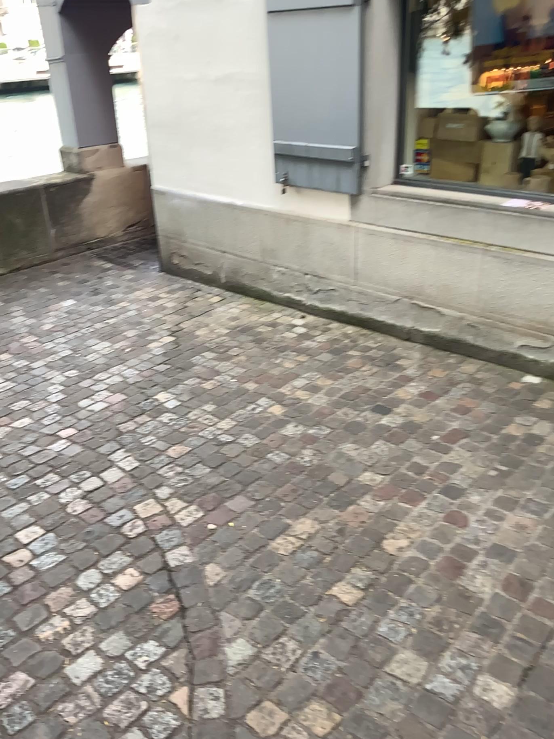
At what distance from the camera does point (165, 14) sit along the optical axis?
4.42 m

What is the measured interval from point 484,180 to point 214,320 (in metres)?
1.94

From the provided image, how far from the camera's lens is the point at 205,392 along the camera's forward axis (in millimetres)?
3457

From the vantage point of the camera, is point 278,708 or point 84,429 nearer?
point 278,708

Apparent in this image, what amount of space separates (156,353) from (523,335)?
6.96 feet

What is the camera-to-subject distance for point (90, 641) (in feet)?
6.41

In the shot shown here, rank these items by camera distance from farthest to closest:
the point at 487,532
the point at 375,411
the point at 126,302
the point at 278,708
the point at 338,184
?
the point at 126,302 → the point at 338,184 → the point at 375,411 → the point at 487,532 → the point at 278,708

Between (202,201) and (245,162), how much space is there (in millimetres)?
558

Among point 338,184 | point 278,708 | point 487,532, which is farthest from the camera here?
point 338,184

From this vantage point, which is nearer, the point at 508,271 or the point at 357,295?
the point at 508,271

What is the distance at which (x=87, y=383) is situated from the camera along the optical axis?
3.64m

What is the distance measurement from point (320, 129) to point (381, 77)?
0.43m

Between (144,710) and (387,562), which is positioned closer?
(144,710)

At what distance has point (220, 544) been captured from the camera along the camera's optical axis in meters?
2.33

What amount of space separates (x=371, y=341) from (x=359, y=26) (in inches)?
68.5

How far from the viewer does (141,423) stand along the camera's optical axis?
3204 millimetres

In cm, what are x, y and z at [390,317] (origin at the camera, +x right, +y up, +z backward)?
(69, 32, -391)

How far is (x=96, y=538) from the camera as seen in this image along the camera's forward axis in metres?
2.41

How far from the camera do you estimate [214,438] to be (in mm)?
3029

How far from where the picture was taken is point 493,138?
3.71 m

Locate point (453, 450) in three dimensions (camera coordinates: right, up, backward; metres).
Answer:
(0.76, -0.35, -2.79)

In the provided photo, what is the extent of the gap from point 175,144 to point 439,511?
11.4ft

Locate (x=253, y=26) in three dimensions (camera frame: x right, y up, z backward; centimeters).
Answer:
(-14, 208, -385)
